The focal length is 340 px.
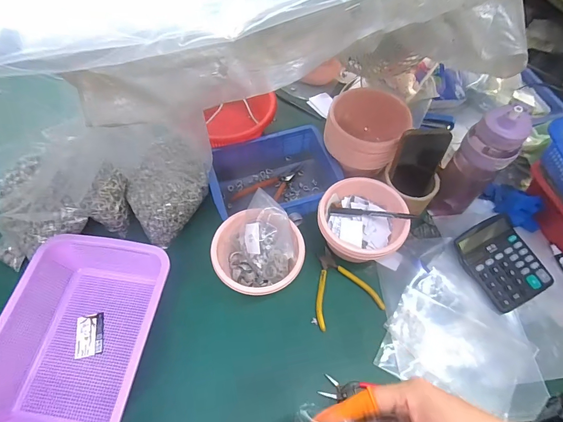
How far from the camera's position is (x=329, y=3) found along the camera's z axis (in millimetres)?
185

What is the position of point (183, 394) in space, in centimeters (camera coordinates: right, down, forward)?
(-15.9, 29.7, 52.9)

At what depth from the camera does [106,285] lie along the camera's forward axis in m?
0.584

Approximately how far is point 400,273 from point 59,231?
626 mm

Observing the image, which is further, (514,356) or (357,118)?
(357,118)

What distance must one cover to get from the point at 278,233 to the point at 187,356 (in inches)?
10.18

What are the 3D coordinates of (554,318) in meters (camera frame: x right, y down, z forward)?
(0.475, 0.189, 0.596)

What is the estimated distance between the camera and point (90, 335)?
1.788ft

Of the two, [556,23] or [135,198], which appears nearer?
[135,198]

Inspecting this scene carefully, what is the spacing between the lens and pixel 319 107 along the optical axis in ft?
2.767

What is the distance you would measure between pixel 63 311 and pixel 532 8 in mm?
2861

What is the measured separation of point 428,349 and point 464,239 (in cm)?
20.5

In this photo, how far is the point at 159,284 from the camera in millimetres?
521

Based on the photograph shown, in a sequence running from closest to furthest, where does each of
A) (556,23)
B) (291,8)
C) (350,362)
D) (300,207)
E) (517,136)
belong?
(291,8) → (517,136) → (350,362) → (300,207) → (556,23)

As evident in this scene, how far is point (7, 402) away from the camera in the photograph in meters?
0.473

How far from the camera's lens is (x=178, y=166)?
0.648 metres

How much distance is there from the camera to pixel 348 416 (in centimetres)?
26.6

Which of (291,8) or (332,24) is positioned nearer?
(291,8)

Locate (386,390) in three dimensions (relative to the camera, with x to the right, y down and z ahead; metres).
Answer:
(0.084, 0.145, 0.270)

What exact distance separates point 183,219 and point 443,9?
0.519 metres

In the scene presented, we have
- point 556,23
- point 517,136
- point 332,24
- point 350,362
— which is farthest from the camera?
point 556,23

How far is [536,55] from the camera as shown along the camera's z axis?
184.4 cm

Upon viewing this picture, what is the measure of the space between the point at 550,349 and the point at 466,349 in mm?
140
